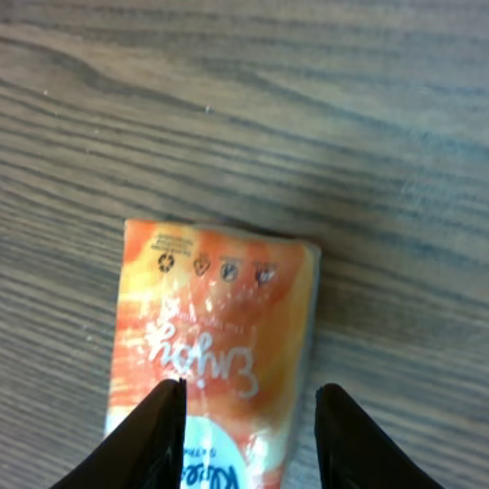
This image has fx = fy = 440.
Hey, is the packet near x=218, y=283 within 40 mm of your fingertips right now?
Yes
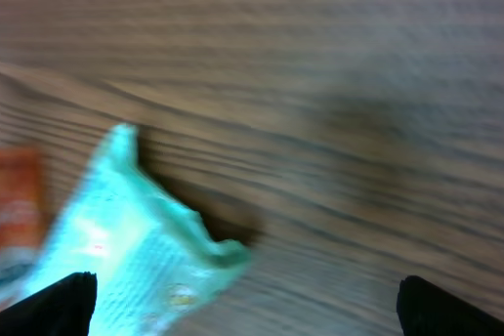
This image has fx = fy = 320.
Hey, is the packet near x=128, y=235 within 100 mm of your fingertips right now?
Yes
